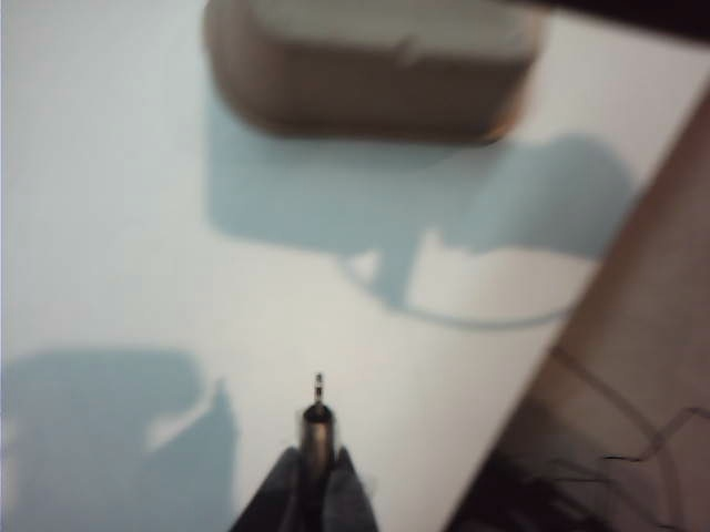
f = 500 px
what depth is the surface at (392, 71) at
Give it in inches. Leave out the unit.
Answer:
9.7
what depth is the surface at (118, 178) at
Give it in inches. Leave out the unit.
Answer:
9.8
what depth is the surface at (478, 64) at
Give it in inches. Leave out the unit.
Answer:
9.9
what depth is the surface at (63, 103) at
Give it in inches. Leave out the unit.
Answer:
9.8
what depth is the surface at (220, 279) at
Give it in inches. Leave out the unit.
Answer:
9.9
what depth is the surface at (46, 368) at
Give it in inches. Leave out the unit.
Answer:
8.9
